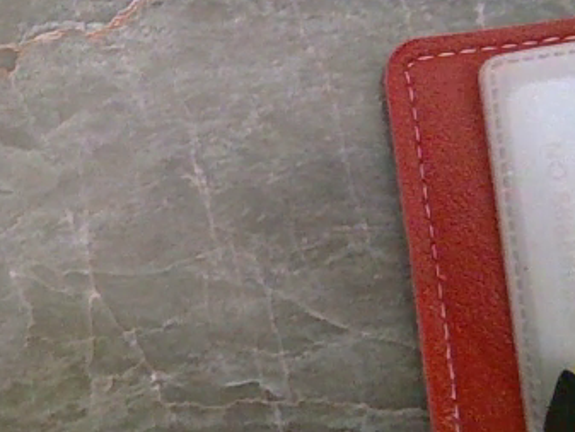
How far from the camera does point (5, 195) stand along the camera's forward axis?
0.368ft

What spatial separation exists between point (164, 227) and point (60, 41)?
0.037 m

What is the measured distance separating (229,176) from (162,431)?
0.043 meters

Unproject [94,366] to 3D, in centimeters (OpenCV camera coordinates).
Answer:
(-3.2, 2.5, 11.2)

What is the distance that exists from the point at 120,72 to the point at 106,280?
35mm

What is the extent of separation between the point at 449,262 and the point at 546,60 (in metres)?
0.034

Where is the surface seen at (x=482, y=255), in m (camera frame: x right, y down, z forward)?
(0.029, 0.006, 0.107)

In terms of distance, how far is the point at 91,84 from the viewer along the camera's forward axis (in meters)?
0.111

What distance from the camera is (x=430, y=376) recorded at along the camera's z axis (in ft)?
0.356

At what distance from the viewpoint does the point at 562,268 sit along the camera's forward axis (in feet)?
0.339

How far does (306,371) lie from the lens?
0.110 metres

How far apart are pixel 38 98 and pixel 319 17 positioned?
0.165ft

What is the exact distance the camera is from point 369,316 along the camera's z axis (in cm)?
11.0

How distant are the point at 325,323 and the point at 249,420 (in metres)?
0.020

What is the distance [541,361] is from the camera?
106 mm

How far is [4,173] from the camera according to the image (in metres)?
0.112

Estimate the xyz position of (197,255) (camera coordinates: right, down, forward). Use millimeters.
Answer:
(-15, 6, 111)

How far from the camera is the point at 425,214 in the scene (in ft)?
0.354
